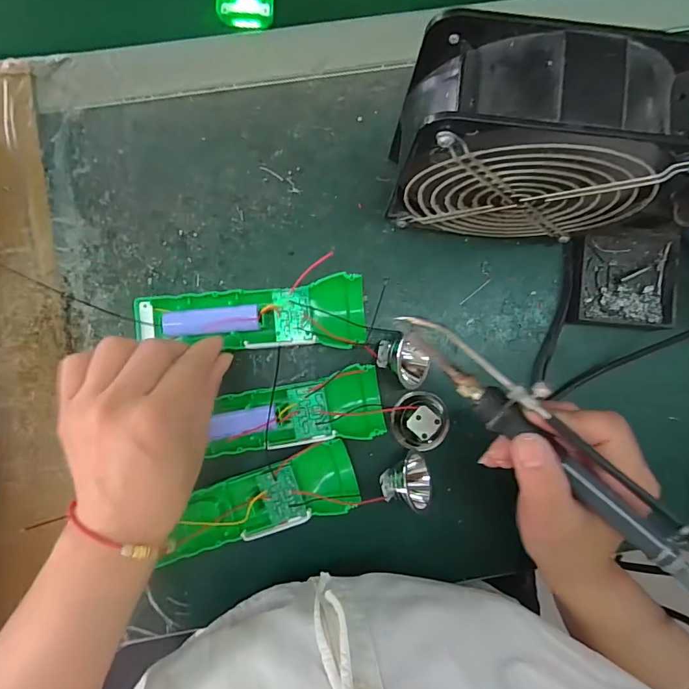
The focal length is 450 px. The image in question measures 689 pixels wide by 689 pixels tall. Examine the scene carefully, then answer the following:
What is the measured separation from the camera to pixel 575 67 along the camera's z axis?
0.644 feet

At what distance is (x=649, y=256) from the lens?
0.332 m

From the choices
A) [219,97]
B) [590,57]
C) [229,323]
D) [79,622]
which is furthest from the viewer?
[219,97]

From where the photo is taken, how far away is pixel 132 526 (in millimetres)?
223

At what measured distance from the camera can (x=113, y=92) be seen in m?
0.331

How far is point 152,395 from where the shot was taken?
22.5cm

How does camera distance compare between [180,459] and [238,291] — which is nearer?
[180,459]

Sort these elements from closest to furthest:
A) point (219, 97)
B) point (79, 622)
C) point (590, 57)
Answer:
point (590, 57) → point (79, 622) → point (219, 97)

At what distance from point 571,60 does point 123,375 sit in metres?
0.254

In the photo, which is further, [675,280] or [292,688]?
[675,280]

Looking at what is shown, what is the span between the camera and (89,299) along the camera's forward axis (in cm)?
33.1

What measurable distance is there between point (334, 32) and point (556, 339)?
28.1 centimetres

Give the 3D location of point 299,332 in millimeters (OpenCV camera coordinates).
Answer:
(-32, -8, 314)

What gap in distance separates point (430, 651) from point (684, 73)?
0.302 metres

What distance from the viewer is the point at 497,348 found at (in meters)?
0.343

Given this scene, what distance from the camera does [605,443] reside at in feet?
0.744

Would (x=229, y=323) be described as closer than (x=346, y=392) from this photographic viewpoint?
Yes

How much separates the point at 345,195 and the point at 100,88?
0.635ft

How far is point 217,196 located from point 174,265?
6.1 cm

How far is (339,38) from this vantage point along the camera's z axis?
33.4 centimetres

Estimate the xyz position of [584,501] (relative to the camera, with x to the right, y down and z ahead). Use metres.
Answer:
(0.125, 0.082, 0.233)

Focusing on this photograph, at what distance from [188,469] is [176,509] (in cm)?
2.1

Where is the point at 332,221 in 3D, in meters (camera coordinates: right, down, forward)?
(-0.009, -0.093, 0.340)
